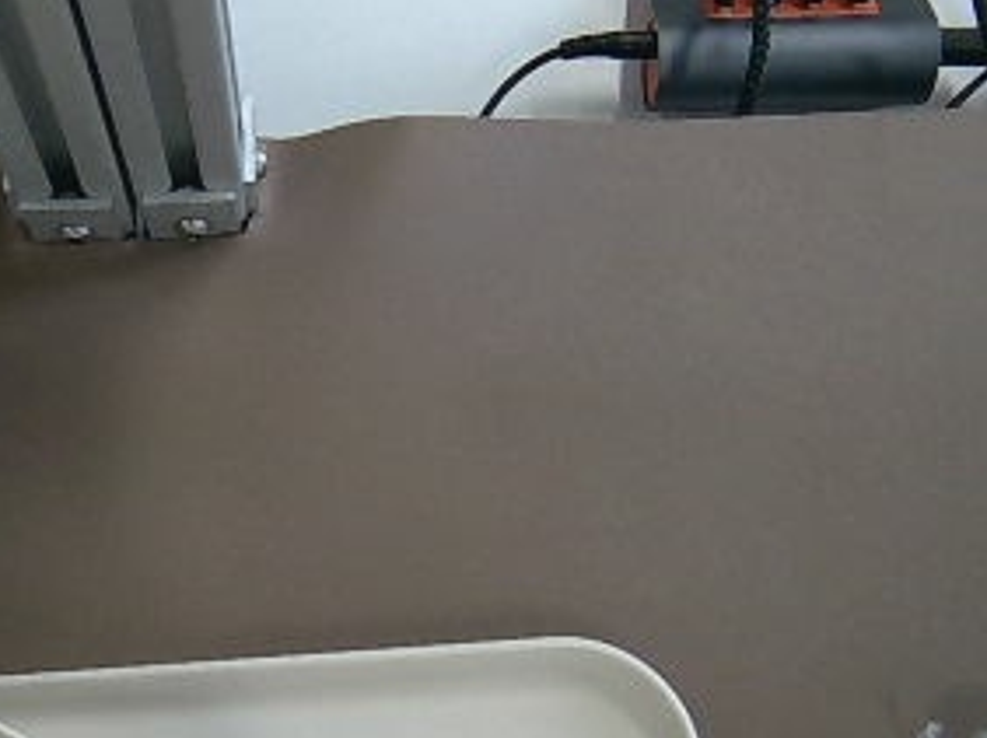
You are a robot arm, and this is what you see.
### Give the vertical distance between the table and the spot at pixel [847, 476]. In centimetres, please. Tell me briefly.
It's 0 cm up.

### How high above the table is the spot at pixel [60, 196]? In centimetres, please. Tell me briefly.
Its height is 2 cm.

